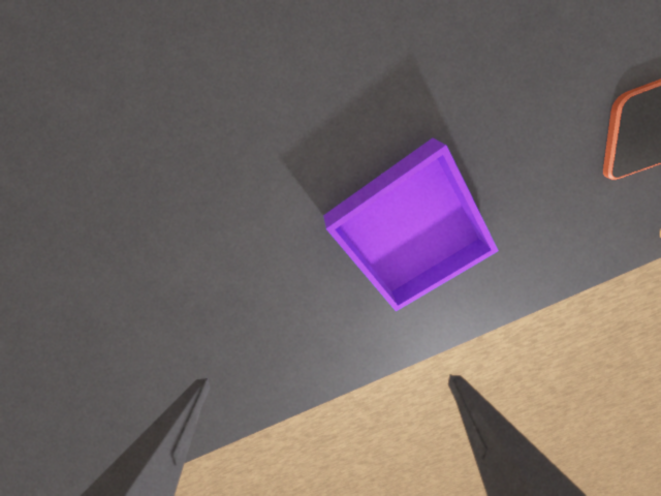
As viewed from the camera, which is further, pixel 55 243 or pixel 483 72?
pixel 55 243

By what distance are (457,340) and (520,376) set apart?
1511 millimetres

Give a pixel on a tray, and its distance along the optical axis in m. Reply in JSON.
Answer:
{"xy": [412, 226], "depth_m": 0.277}

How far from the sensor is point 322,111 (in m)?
0.223

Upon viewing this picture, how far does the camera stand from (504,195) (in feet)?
0.903

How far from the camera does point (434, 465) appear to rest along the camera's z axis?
1.929 metres

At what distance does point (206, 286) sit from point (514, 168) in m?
0.290

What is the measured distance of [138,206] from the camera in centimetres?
24.3

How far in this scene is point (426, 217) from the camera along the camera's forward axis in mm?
274

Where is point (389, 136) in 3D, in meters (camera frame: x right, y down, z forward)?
(0.045, -0.084, 0.238)

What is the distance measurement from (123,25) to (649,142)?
39.3 cm

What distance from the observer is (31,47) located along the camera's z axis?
0.613ft

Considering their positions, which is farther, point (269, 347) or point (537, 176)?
point (269, 347)

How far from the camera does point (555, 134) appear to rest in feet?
0.827

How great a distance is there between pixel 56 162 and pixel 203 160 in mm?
100

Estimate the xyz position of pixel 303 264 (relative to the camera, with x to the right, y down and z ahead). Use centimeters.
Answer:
(-2.5, 1.5, 28.8)

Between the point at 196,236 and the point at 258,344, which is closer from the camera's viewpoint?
the point at 196,236

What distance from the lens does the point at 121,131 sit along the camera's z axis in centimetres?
21.5
